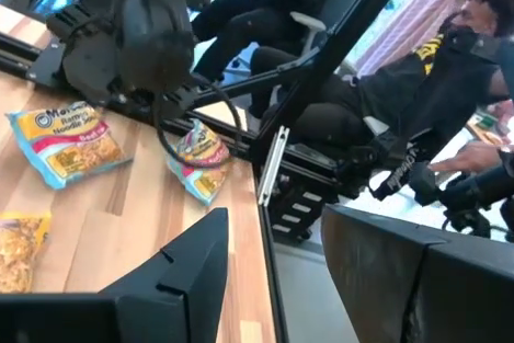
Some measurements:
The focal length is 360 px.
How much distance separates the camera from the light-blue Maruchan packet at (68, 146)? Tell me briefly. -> Its depth is about 466 mm.
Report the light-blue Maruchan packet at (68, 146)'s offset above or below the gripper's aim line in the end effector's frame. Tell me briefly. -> Go 85 mm down.
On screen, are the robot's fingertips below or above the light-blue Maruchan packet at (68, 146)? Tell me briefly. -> The robot's fingertips appear below the light-blue Maruchan packet at (68, 146) in the image.
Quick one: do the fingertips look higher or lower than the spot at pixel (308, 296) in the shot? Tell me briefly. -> The fingertips are higher in the shot.
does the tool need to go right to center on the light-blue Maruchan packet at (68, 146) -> No.
